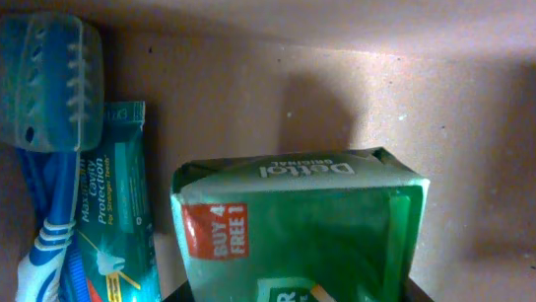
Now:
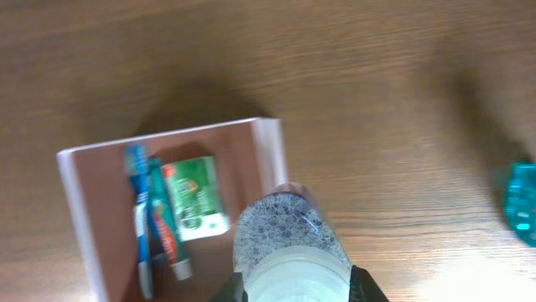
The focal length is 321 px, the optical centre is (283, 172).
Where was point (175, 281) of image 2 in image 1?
out of view
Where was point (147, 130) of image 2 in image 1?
out of view
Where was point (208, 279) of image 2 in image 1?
out of view
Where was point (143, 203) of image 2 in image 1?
[56, 258]
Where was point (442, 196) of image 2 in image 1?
out of view
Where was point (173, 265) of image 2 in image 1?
out of view
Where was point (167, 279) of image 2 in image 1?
out of view
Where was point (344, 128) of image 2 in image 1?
out of view
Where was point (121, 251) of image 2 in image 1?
out of view
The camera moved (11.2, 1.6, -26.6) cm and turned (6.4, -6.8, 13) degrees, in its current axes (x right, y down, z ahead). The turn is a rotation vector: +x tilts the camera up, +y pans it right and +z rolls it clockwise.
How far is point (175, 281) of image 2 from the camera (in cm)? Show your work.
Same point in image 1: out of view, so can't triangulate
Depth by eye: about 39.5 cm
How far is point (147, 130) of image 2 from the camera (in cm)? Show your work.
Same point in image 1: out of view, so can't triangulate
Depth by eye: about 37.4 cm
